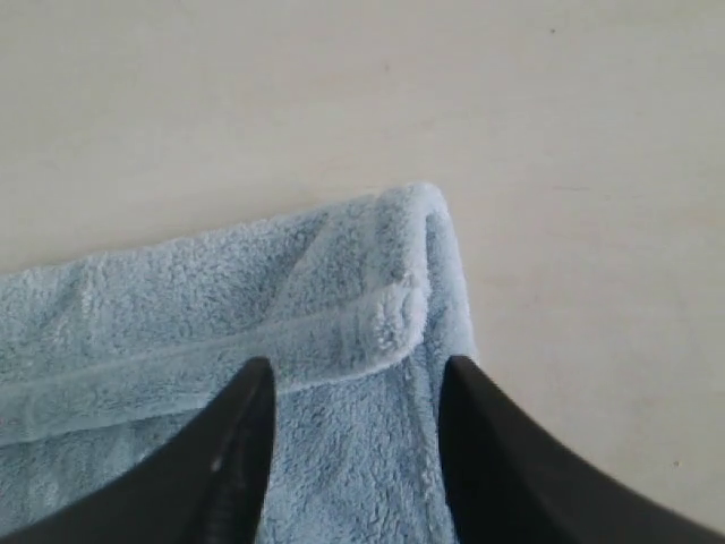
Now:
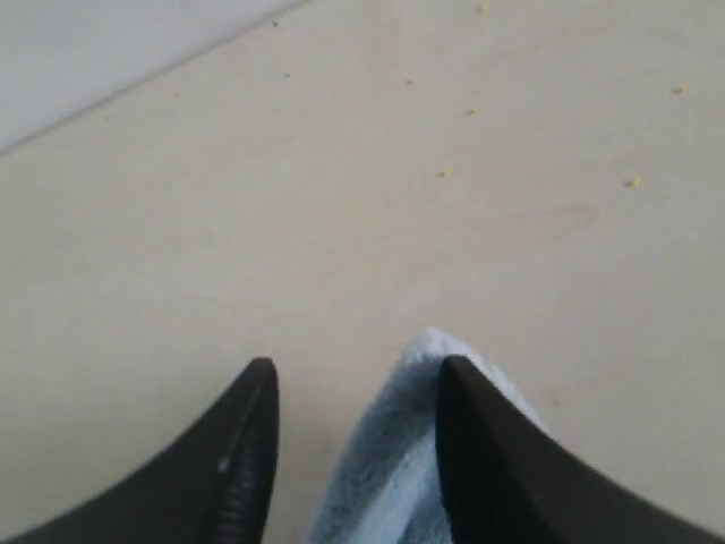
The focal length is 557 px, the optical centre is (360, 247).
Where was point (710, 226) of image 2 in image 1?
out of view
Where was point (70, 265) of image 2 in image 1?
out of view
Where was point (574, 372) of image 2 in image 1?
[407, 57]
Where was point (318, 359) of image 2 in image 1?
[217, 46]
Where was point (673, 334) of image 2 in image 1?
[476, 33]
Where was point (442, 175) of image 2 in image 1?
out of view
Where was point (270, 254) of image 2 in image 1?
out of view
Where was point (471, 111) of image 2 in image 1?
out of view
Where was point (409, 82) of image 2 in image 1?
out of view
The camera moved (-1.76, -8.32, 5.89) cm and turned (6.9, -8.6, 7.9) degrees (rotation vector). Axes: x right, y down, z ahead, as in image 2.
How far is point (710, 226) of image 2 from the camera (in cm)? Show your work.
In image 1: out of view, so can't triangulate
Estimated depth ≈ 14.9 cm
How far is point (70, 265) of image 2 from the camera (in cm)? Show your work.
In image 1: out of view, so can't triangulate
Estimated depth ≈ 23.7 cm
